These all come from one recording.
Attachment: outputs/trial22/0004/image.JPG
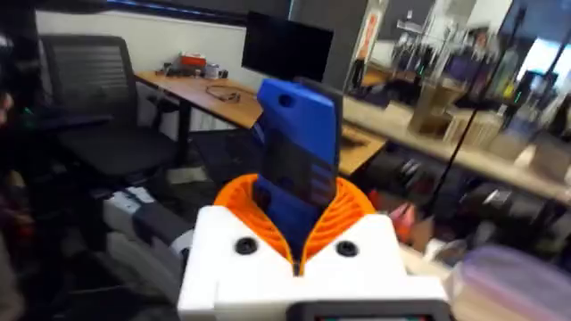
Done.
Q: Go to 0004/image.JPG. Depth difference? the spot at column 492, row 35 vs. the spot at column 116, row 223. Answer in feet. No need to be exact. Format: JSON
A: {"answer_ft": 13}
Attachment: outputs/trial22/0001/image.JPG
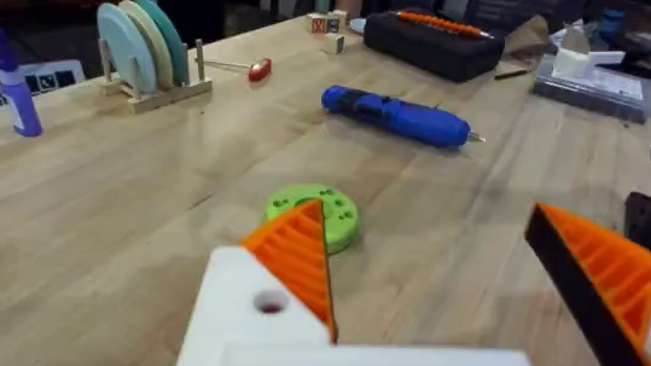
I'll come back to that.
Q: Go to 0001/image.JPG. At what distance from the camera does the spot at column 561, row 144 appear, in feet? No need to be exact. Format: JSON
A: {"answer_ft": 2}
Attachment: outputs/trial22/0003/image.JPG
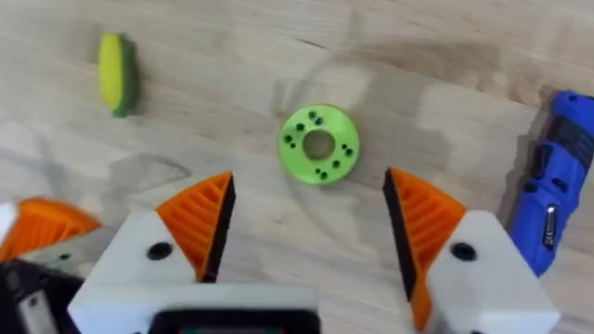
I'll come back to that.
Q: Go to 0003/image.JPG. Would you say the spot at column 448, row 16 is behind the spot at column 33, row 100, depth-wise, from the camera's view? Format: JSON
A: {"answer": false}
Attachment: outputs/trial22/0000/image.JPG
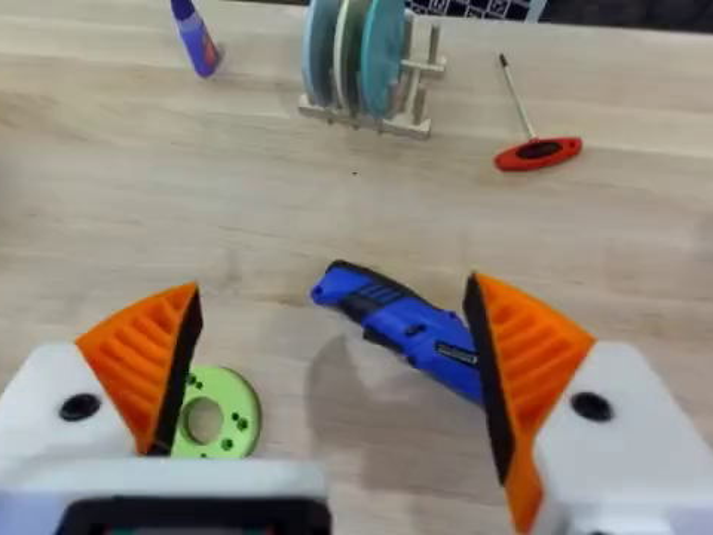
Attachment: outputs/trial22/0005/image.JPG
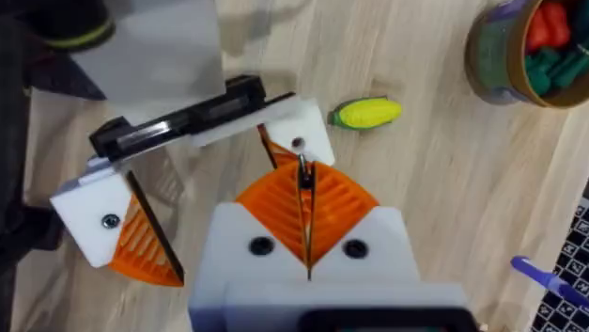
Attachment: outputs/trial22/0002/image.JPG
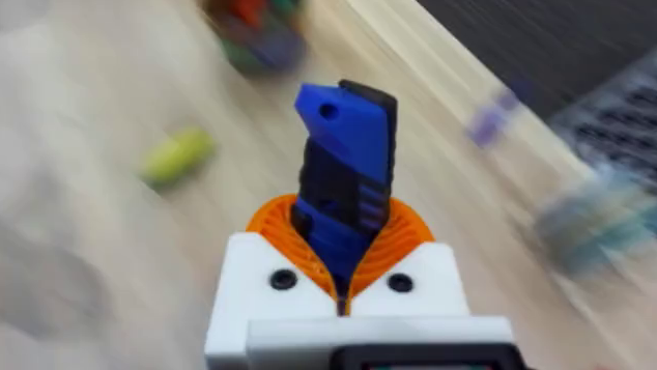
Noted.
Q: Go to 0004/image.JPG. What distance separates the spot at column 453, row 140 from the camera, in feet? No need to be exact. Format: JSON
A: {"answer_ft": 7}
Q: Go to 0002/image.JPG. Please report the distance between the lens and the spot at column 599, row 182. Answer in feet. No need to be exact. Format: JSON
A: {"answer_ft": 1}
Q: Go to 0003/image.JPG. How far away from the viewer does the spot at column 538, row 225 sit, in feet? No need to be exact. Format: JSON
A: {"answer_ft": 1}
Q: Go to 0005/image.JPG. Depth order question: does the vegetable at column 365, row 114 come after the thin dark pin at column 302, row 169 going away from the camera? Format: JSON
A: {"answer": true}
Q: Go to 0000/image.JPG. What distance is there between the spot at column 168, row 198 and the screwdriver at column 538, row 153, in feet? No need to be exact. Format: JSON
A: {"answer_ft": 1}
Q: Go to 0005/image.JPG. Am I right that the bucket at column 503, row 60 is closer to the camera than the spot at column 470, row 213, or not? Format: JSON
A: {"answer": true}
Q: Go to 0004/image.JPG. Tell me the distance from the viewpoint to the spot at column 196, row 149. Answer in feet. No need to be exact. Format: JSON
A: {"answer_ft": 3}
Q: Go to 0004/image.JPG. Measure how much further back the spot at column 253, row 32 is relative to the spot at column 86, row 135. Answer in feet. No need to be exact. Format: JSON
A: {"answer_ft": 1}
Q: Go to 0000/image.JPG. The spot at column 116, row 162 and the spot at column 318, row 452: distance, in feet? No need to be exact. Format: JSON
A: {"answer_ft": 1}
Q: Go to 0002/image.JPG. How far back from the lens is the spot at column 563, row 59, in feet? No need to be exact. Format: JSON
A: {"answer_ft": 5}
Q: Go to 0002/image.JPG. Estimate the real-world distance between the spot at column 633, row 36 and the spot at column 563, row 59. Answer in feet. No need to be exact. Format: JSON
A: {"answer_ft": 1}
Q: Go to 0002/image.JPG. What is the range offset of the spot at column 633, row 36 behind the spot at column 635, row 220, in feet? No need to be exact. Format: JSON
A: {"answer_ft": 4}
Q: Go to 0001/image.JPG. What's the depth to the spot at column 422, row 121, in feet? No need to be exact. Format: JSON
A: {"answer_ft": 2}
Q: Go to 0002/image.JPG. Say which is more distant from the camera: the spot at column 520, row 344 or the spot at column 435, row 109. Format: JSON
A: {"answer": "spot at column 435, row 109"}
